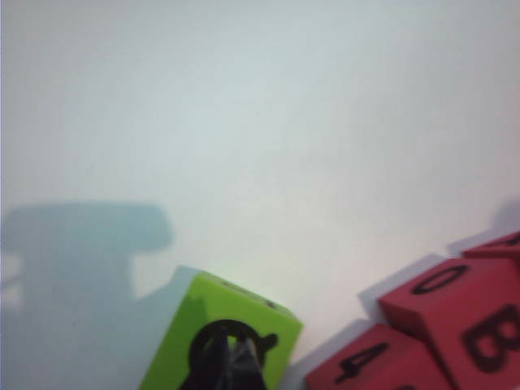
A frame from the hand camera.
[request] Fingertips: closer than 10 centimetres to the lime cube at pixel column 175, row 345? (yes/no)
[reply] yes
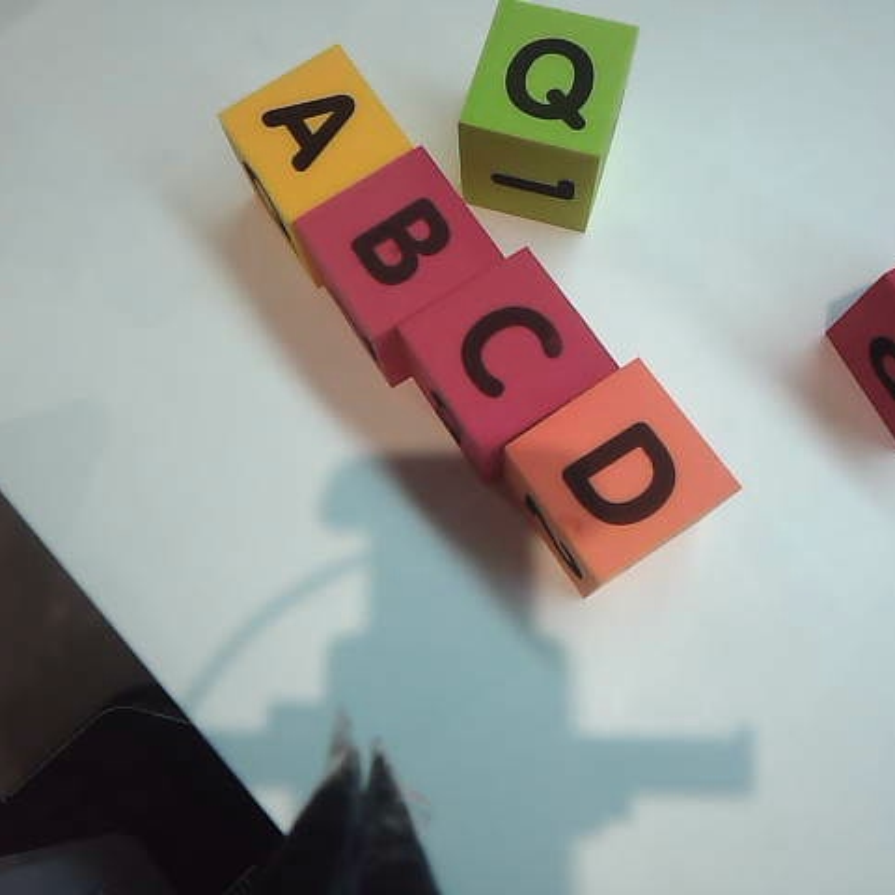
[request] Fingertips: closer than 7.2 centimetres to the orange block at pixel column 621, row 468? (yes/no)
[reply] no
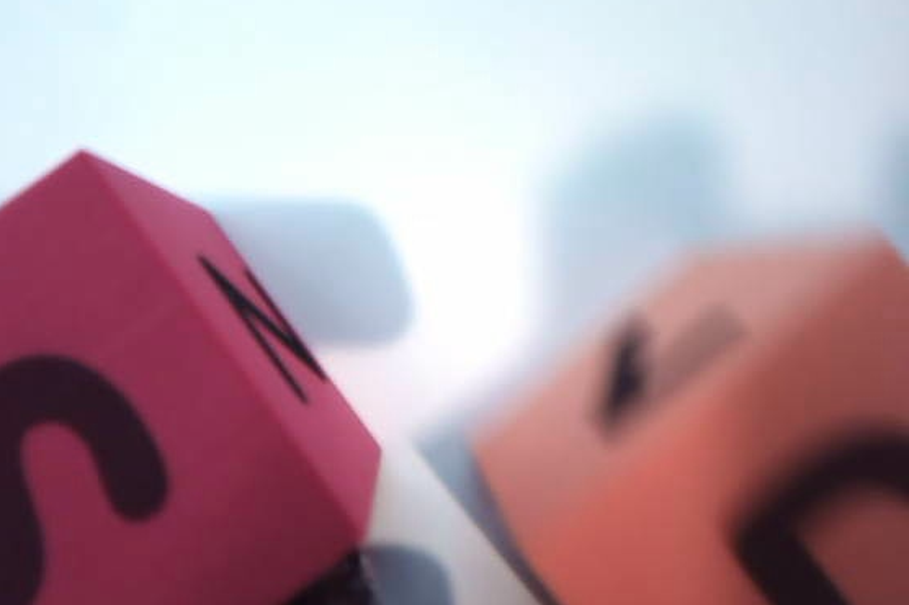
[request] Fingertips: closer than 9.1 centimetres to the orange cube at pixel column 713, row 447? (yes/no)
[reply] yes
